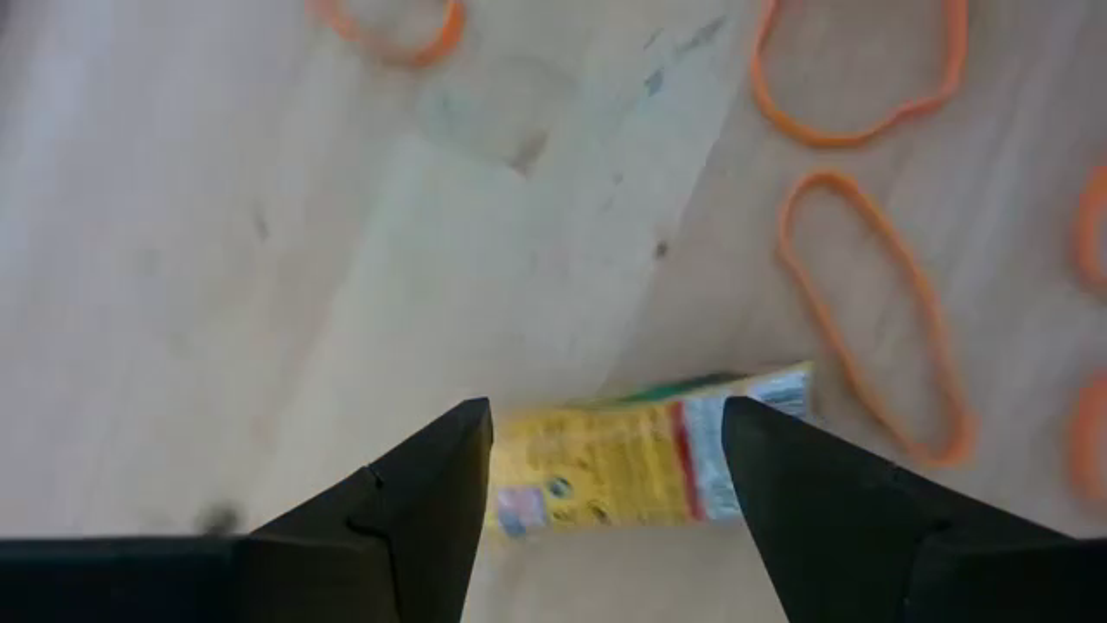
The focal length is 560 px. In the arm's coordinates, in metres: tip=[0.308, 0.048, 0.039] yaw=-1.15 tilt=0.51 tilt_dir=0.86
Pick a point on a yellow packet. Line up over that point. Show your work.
Yellow packet: at (649, 457)
Going straight down, the gripper lands at: (629, 405)
Error right in the picture ≈ 0.004 m
Error up in the picture ≈ -0.013 m
Picture right, in the arm's axes = (cos(yaw), sin(yaw)) = (cos(-1.15), sin(-1.15)) = (0.408, -0.913)
Picture up, in the arm's axes = (-sin(yaw), cos(yaw)) = (0.913, 0.408)
Move = error right × picture right + error up × picture up = 0.004 × (0.408, -0.913) + (-0.013) × (0.913, 0.408) = (-0.010, -0.009) m
Goal = tip + move = (0.308, 0.048) + (-0.010, -0.009) = (0.298, 0.039) m
Length of the move = √((-0.010)² + (-0.009)²) = 0.013 m
Lined up before the move (within 0.02 m)? 0.013 < 0.02, so yes
